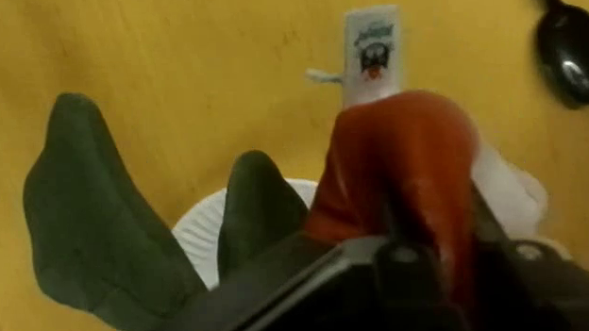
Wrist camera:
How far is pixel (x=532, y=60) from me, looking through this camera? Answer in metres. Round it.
0.40

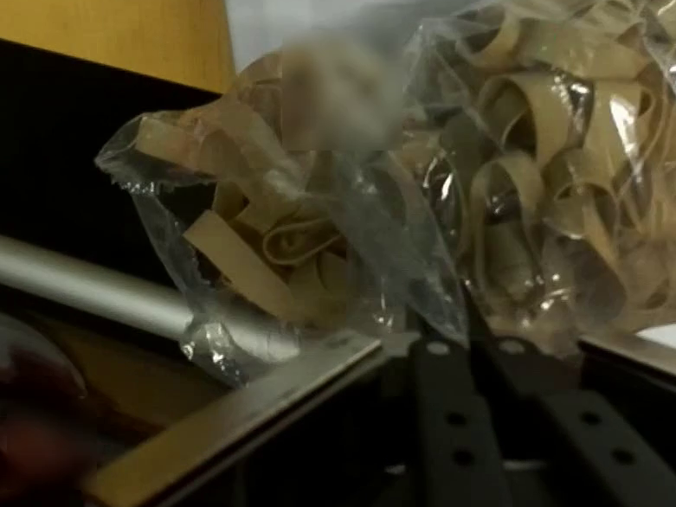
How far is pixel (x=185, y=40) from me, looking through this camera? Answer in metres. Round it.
0.51

